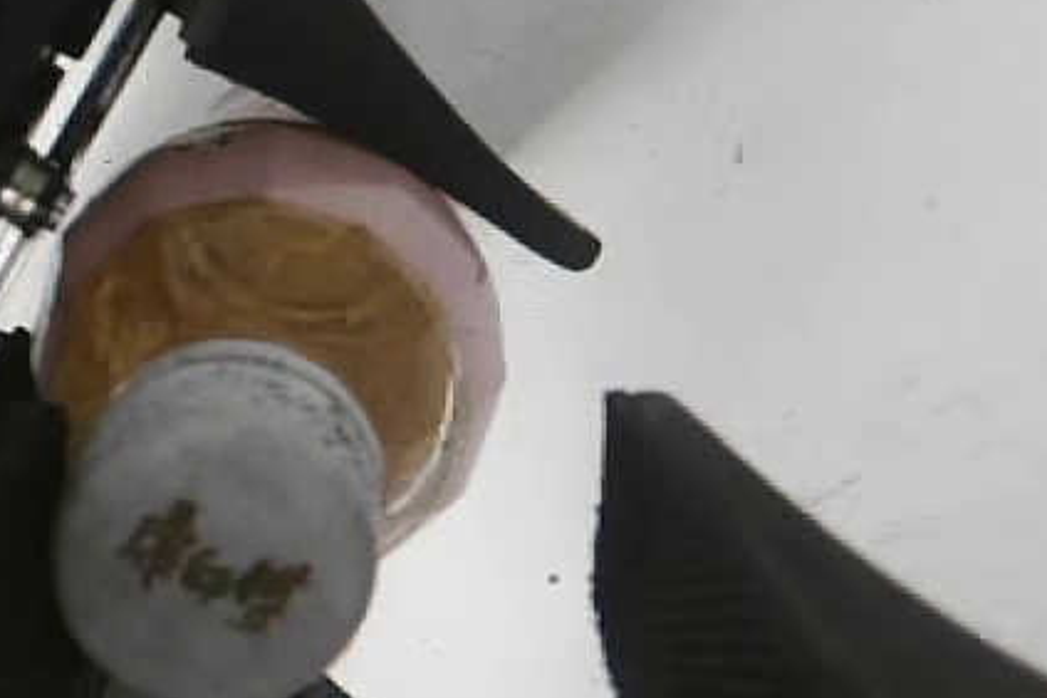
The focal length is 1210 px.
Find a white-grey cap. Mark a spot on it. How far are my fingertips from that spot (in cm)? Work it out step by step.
Where the fingertips would meet: at (340, 491), depth ≈ 12.1 cm
White-grey cap: at (216, 548), depth ≈ 10.4 cm
Ahead = object depth - fingertip depth = 10.4 - 12.1 = -1.7 cm
Right of the fingertips ≈ -1.1 cm
Down from the fingertips ≈ 0.1 cm
Distance = √(ahead² + right² + down²) = √((-1.7)² + (-1.1)² + 0.1²) = 2.0 cm
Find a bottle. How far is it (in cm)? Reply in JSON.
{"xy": [273, 367], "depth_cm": 11.0}
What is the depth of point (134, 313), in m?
0.14
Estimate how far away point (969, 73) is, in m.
0.30
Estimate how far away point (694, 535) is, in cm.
9.3
